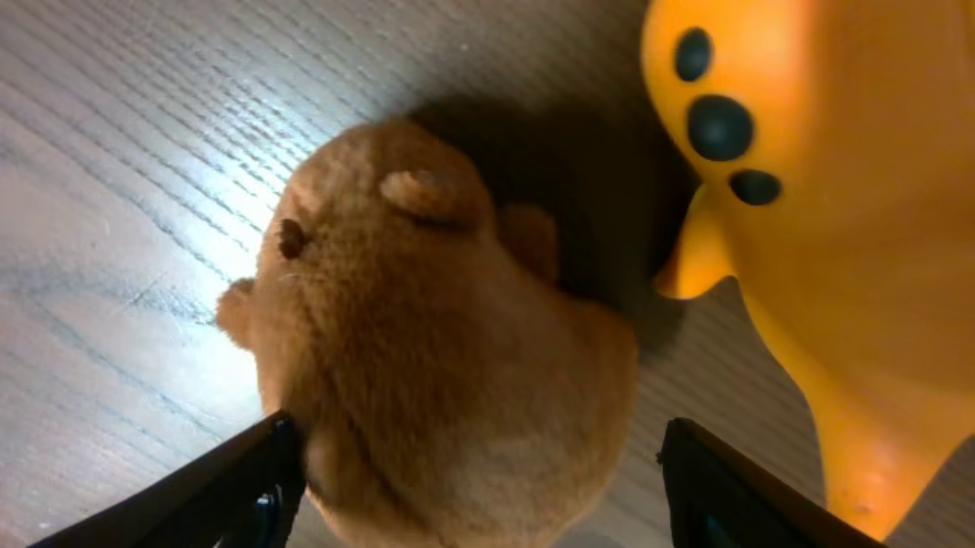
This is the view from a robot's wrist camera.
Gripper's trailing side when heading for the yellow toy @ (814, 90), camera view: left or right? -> Left.
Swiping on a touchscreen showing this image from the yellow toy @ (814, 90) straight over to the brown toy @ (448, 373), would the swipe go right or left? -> Left.
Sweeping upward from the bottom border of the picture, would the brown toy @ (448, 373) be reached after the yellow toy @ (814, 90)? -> No.
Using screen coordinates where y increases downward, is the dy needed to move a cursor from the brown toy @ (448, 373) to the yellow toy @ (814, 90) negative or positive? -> Negative.
